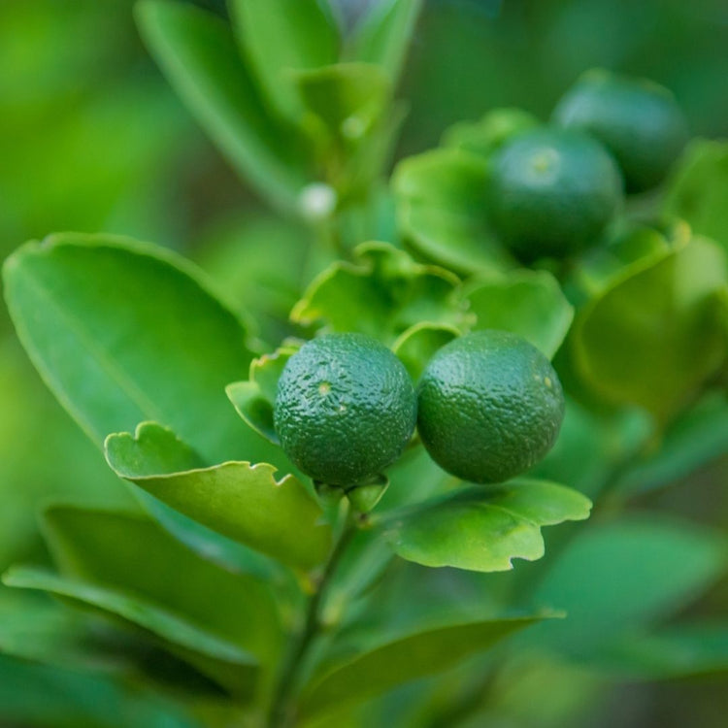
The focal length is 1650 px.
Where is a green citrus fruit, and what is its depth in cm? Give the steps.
Location: (344, 408)
Opposite edges: (336, 483), (351, 334)
Size in pixels = √((351 − 336)² + (483 − 334)²) = 150 px
Actual size ≈ 2.7 cm
Distance from the camera = focal length × actual size ÷ size in pixels = 1650 × 2.7 ÷ 150 = 29.7 cm
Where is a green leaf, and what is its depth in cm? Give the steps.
Location: (129, 349)
Opposite edges: (33, 242), (286, 469)
Size in pixels = √((286 − 33)² + (469 − 242)²) = 340 px
Actual size ≈ 7.1 cm
Distance from the camera = focal length × actual size ÷ size in pixels = 1650 × 7.1 ÷ 340 = 34.5 cm
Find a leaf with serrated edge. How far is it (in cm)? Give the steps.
Location: (229, 498)
Opposite edges: (107, 442), (330, 545)
Size in pixels = √((330 − 107)² + (545 − 442)²) = 246 px
Actual size ≈ 4.5 cm
Distance from the camera = focal length × actual size ÷ size in pixels = 1650 × 4.5 ÷ 246 = 30.2 cm
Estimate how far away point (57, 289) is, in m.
0.343
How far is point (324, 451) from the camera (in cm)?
29.4
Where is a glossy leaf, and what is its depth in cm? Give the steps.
Location: (401, 659)
Opposite edges: (302, 696), (539, 616)
Size in pixels = √((539 − 302)² + (696 − 616)²) = 250 px
Actual size ≈ 5.0 cm
Distance from the camera = focal length × actual size ÷ size in pixels = 1650 × 5.0 ÷ 250 = 33.0 cm
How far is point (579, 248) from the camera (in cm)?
36.5
